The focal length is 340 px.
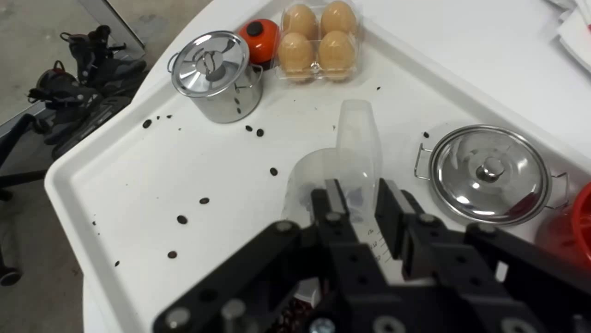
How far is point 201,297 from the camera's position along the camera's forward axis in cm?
8.9

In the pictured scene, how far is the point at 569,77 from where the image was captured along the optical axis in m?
0.374

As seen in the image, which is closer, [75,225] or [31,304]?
[75,225]

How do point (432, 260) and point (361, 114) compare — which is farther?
point (361, 114)

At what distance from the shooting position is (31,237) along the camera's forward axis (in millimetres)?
1340

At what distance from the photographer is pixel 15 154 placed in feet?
4.955

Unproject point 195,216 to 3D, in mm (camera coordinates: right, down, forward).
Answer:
(-116, 58, 398)

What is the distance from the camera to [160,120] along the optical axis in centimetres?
46.5

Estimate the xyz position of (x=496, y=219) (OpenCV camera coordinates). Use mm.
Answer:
(173, 45, 291)

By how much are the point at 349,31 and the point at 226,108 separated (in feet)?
0.554

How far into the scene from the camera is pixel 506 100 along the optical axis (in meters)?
0.378

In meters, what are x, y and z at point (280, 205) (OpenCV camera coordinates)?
(-0.016, 0.043, 0.381)

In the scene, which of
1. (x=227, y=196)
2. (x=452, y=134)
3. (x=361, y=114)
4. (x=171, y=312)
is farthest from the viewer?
(x=227, y=196)

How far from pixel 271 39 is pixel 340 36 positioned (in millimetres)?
98

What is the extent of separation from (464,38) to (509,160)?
7.64 inches

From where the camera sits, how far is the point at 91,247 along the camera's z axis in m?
0.395

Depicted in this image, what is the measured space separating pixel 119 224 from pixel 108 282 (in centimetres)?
7.1

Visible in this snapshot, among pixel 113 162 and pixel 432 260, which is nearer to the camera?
pixel 432 260

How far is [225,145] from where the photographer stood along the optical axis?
1.402 feet

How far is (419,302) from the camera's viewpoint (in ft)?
0.298

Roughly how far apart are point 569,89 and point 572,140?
0.063 metres

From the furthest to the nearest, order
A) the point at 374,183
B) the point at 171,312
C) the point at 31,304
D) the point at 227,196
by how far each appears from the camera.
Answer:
the point at 31,304
the point at 227,196
the point at 374,183
the point at 171,312

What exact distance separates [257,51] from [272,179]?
0.540 feet
